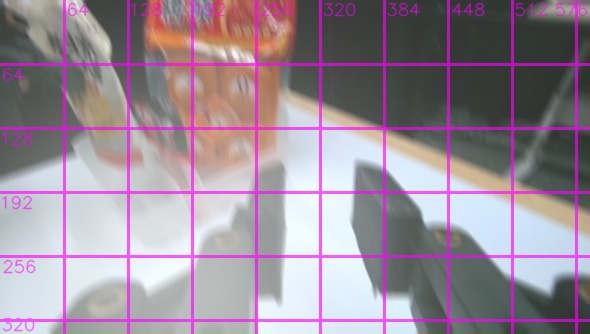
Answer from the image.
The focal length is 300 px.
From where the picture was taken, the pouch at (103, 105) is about 0.276 m away.
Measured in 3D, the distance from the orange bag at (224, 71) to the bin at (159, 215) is 0.188 m.
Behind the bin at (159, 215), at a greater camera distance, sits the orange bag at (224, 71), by 0.067 m.
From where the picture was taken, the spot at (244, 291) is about 0.053 m away.
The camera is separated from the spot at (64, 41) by 0.255 m.
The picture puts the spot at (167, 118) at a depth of 0.306 m.
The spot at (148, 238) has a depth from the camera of 0.323 m.
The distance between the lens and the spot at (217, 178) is 0.343 m.
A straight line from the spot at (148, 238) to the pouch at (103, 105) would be 0.143 m long.
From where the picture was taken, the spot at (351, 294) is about 0.278 m away.
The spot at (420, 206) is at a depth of 0.368 m.
